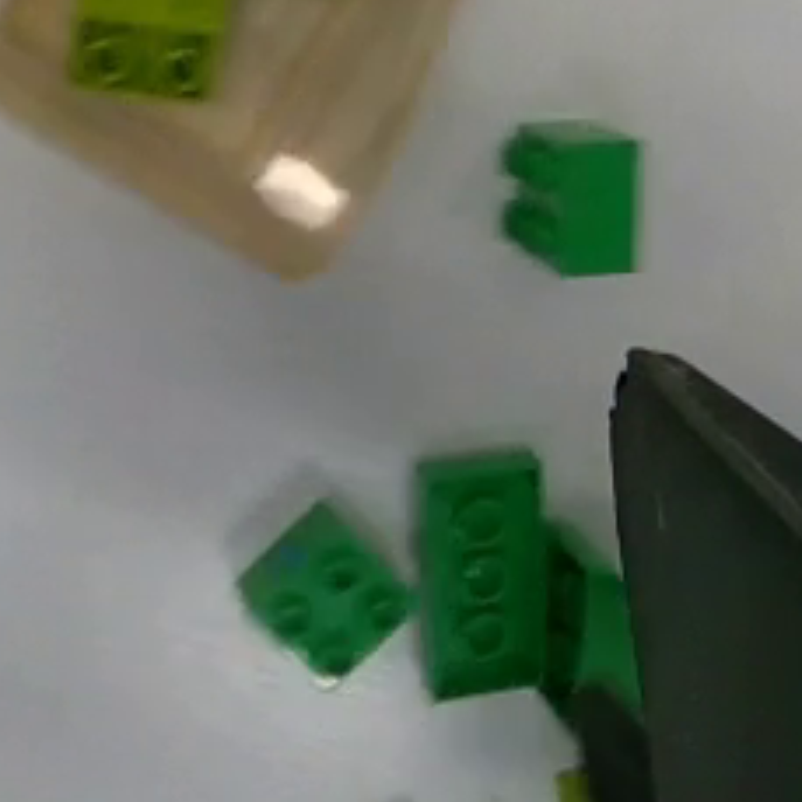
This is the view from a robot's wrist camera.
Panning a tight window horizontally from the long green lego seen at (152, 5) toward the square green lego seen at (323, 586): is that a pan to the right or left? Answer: Right.
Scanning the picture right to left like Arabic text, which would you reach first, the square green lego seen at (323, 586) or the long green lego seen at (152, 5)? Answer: The square green lego.
